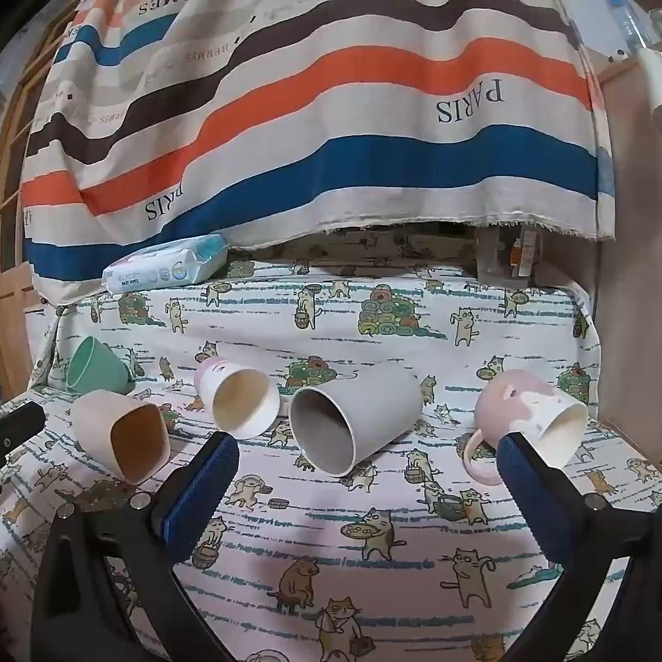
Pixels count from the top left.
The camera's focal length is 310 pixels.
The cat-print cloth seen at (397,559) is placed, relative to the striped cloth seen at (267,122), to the right in this shot.
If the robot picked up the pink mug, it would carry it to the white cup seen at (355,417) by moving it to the left in the frame.
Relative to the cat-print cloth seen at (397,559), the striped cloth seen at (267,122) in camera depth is farther.
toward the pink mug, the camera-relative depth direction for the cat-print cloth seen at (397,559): farther
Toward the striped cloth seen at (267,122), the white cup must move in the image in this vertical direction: up.
